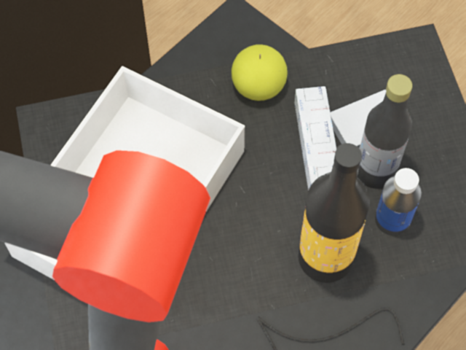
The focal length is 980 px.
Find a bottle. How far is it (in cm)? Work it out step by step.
Location: (398, 203)
Edges: (381, 195), (416, 208)
Apparent size = √((416 - 381)² + (208 - 195)²) = 37 px
Real size ≈ 4.9 cm
Depth = focal length · real size / apparent size = 980 · 4.9 / 37 = 129.8 cm
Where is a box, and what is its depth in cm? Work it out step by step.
Location: (315, 131)
Edges: (301, 139), (332, 134)
Apparent size = √((332 - 301)² + (139 - 134)²) = 31 px
Real size ≈ 4.6 cm
Depth = focal length · real size / apparent size = 980 · 4.6 / 31 = 145.4 cm
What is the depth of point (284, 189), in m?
1.399
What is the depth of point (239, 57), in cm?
142.4
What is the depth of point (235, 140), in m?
1.351
